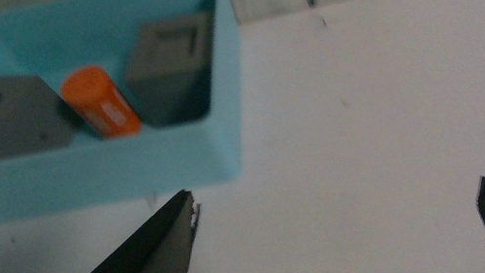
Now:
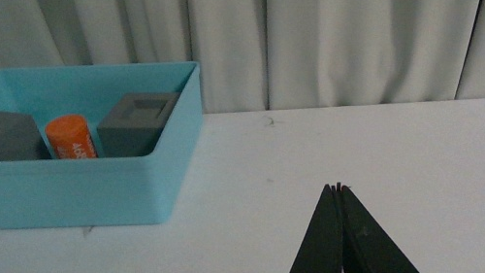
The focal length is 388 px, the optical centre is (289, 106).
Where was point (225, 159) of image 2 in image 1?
[282, 83]
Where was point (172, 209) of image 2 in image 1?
[240, 160]
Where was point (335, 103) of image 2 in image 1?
out of view
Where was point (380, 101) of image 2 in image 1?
out of view
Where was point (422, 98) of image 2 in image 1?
out of view
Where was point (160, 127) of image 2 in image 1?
[203, 69]
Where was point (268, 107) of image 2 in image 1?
[312, 0]
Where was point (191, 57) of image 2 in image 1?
out of view
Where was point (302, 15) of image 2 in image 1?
out of view
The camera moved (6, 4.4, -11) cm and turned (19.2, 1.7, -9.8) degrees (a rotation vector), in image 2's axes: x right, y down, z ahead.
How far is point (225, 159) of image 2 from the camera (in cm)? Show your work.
Same point in image 1: (282, 83)
Lens distortion: small
With the camera's turn undone = (282, 83) rotated by (-19.2, -1.7, 9.8) degrees = (263, 213)
Parallax in y = 213 - 159 = 54 px
Pixels from centre = 213 - 106 = 107 px
Depth = (focal length * move down - pixels from centre * move ahead) / parallax = (388 * 4.4 - 107 * (-11)) / 54 = (1707.2 - (-1177)) / 54 = 2884.2 / 54 = 53.4 cm
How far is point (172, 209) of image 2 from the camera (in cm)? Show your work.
Same point in image 1: (240, 160)
Lens distortion: small
With the camera's turn undone = (240, 160) rotated by (-19.2, -1.7, 9.8) degrees = (201, 293)
Parallax in y = 293 - 209 = 84 px
Pixels from centre = 293 - 106 = 187 px
Depth = (focal length * move down - pixels from centre * move ahead) / parallax = (388 * 4.4 - 187 * (-11)) / 84 = (1707.2 - (-2057)) / 84 = 3764.2 / 84 = 44.8 cm
